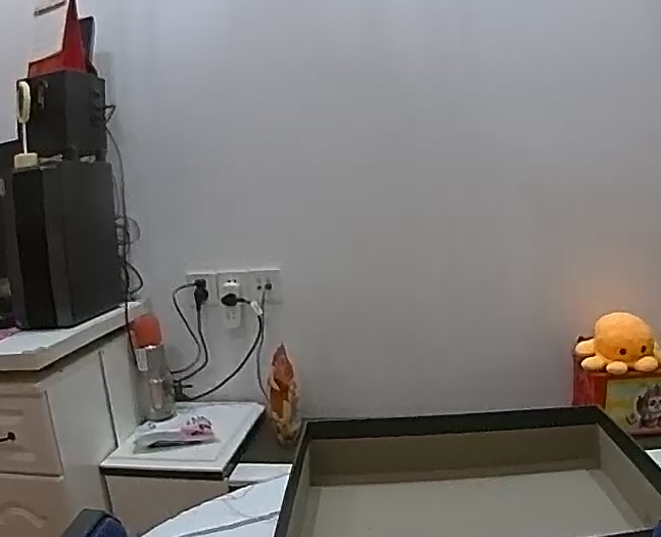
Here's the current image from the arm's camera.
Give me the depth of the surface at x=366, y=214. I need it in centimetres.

153.0 cm

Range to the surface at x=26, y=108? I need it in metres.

1.290 m

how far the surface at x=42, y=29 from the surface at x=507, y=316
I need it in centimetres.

134.9 cm

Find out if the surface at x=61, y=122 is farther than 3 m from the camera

no

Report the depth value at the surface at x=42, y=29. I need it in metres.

1.340 m

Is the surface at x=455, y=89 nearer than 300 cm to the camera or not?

yes

